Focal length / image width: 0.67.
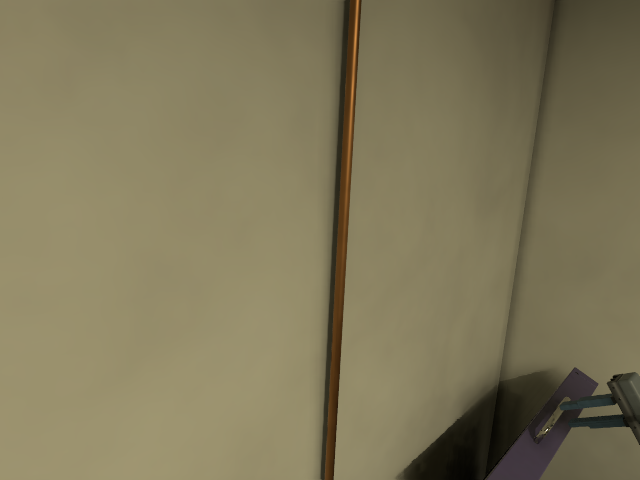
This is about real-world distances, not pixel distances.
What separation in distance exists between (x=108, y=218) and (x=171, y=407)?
0.264 metres

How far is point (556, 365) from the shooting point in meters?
1.412

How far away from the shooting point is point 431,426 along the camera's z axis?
3.904 feet

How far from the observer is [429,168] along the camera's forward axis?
3.058 feet

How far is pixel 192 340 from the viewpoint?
57.0 cm

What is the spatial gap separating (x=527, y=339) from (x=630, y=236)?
0.456m

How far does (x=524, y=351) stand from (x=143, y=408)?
1325mm

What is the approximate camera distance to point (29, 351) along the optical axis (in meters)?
0.432

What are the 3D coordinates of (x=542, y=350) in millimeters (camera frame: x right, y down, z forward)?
(738, 366, 1436)

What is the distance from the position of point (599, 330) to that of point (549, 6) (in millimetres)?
972

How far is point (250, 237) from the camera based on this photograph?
60.9 centimetres

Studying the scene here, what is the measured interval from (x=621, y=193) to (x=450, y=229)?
1.890ft

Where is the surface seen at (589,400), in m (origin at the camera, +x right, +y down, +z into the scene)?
(0.584, 0.348, 0.939)

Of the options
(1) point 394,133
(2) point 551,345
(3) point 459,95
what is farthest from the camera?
(2) point 551,345

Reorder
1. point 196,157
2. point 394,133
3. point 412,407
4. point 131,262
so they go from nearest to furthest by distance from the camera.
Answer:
point 131,262 < point 196,157 < point 394,133 < point 412,407

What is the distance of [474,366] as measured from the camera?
134.8cm

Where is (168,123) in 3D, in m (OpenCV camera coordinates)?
(-0.172, -0.133, 0.493)

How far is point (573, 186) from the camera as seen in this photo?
1312 millimetres

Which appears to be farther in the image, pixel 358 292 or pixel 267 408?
pixel 358 292

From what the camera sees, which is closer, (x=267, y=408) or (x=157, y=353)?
(x=157, y=353)

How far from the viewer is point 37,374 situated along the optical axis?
44.1cm

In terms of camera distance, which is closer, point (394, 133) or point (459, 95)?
point (394, 133)

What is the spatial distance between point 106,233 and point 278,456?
0.493m
